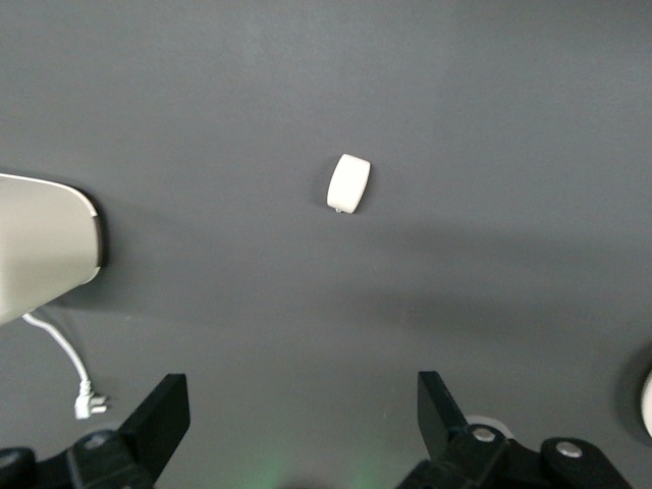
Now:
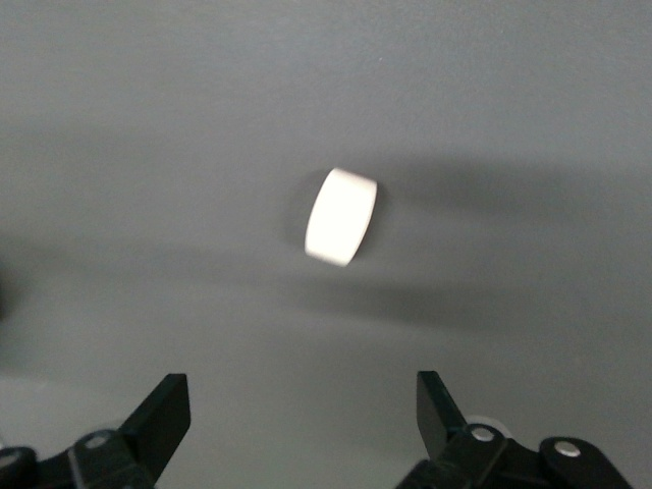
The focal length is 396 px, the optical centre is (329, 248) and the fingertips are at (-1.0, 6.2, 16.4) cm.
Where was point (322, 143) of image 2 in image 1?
[336, 136]
